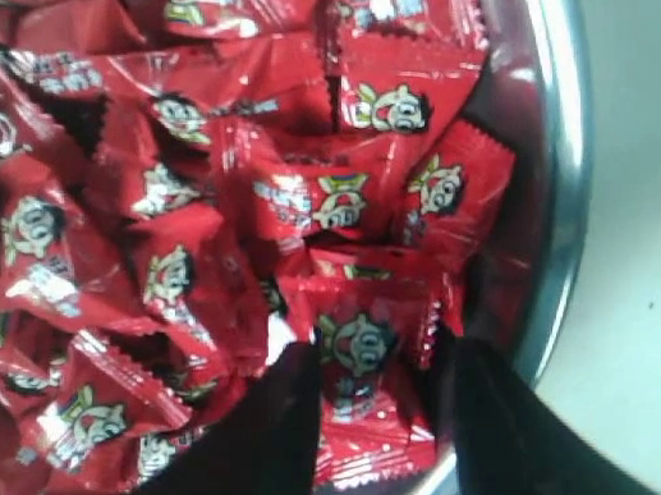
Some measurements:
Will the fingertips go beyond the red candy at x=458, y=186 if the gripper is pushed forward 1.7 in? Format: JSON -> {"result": true}
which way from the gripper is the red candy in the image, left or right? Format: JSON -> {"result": "right"}
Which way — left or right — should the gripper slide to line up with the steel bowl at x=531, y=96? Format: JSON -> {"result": "right"}
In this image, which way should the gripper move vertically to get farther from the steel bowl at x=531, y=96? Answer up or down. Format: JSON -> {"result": "down"}
